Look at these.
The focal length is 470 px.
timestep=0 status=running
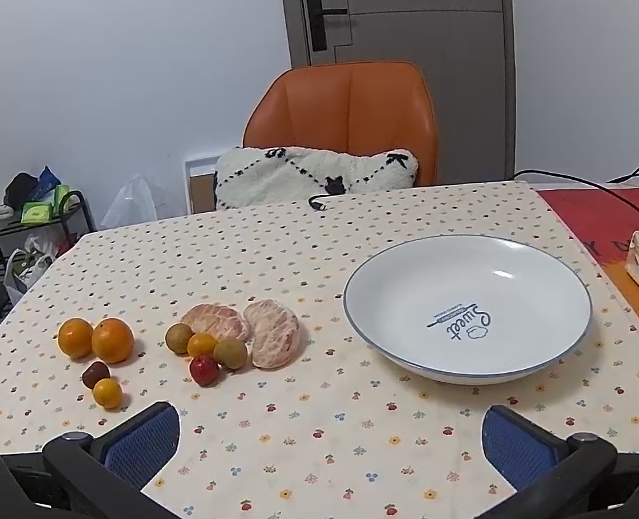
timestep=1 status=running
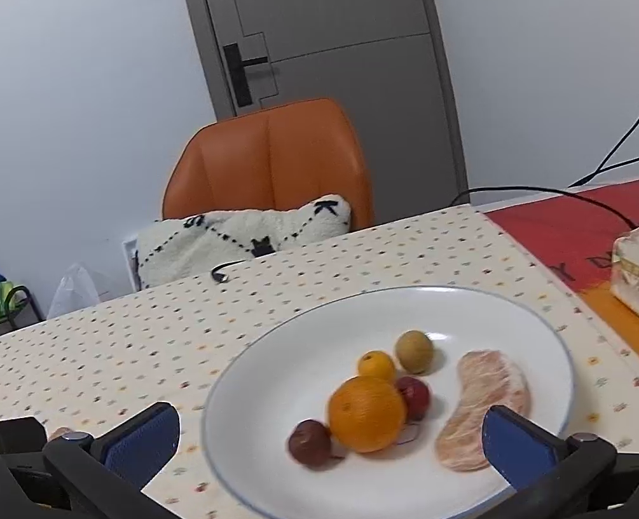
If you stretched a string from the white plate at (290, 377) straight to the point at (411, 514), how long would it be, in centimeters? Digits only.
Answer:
13.3
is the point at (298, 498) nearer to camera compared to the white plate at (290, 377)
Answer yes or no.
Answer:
yes
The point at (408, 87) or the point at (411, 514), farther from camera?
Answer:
point at (408, 87)
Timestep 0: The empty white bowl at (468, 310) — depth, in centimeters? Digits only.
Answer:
40.0
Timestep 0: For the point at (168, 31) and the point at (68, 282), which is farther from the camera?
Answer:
point at (168, 31)
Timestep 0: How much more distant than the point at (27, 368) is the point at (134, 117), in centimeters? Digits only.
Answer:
137.9
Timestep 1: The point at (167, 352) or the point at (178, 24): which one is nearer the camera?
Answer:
point at (167, 352)
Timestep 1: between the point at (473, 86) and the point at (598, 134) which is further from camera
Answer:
point at (473, 86)
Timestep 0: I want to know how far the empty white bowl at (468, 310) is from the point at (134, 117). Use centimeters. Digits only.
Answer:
176.1
